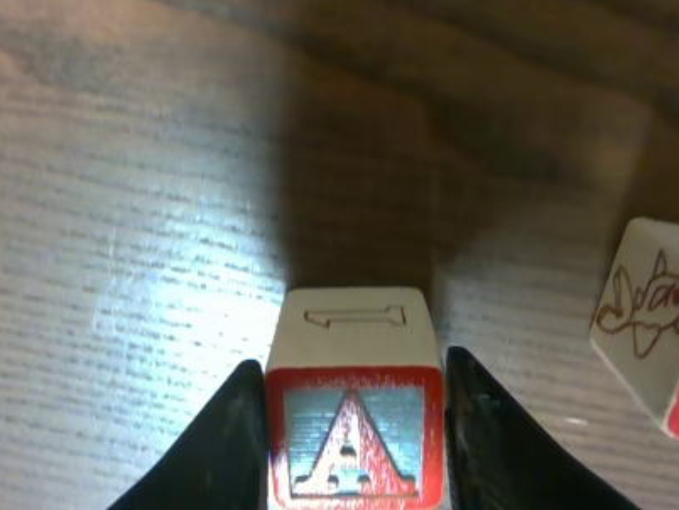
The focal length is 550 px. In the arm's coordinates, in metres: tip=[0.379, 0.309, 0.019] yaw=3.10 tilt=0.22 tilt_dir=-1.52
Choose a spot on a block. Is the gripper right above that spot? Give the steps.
Block: at (355, 375)
Going straight down, the gripper lands at: (340, 405)
Gap right in the image: about 0.003 m
Gap up in the image: about 0.009 m
Image right, in the arm's axes = (cos(yaw), sin(yaw)) = (cos(3.10), sin(3.10)) = (-0.999, 0.042)
Image up, in the arm's axes = (-sin(yaw), cos(yaw)) = (-0.042, -0.999)
Move = gap right * image right + gap up * image up = 0.003 * (-0.999, 0.042) + 0.009 * (-0.042, -0.999) = (-0.003, -0.009) m
New position = tip + move = (0.379, 0.309) + (-0.003, -0.009) = (0.376, 0.300) m
Distance to move = sqrt((-0.003)^2 + (-0.009)^2) = 0.009 m
Lined up (within 0.02 m)? 0.009 < 0.02, so yes
